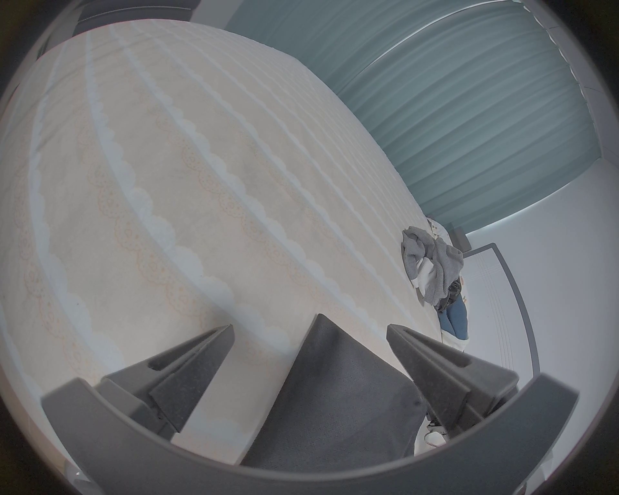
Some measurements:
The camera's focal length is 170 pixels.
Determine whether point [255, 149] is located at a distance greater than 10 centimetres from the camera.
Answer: Yes
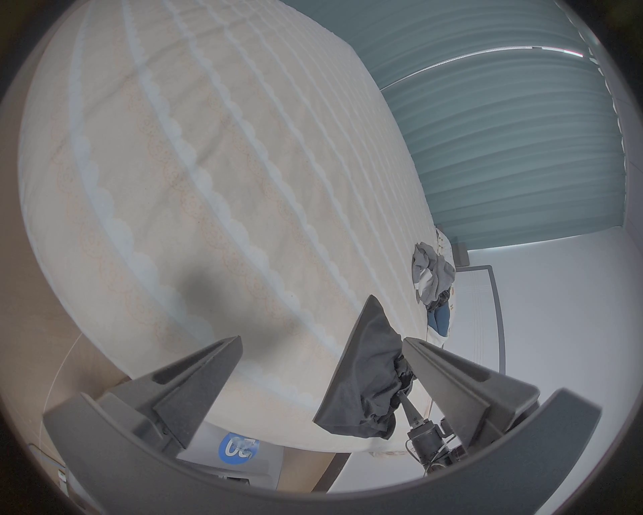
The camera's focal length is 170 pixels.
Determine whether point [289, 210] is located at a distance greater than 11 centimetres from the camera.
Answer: Yes
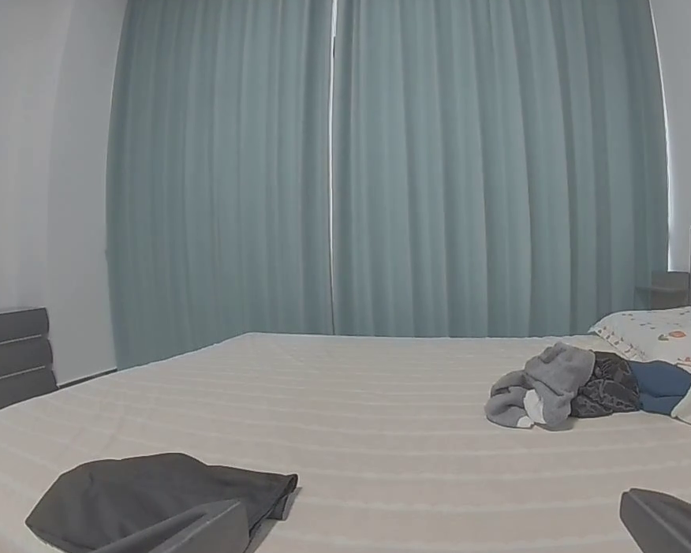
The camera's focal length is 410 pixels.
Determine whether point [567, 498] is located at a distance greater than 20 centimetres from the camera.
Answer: Yes
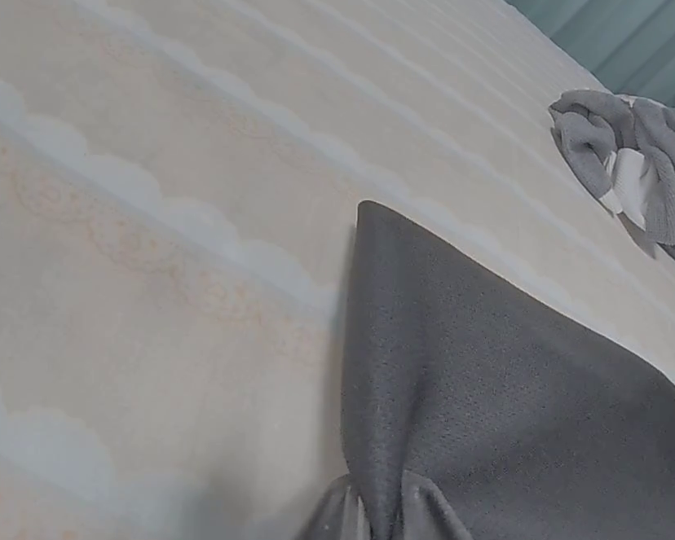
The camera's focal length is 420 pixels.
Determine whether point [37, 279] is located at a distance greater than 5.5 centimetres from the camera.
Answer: Yes
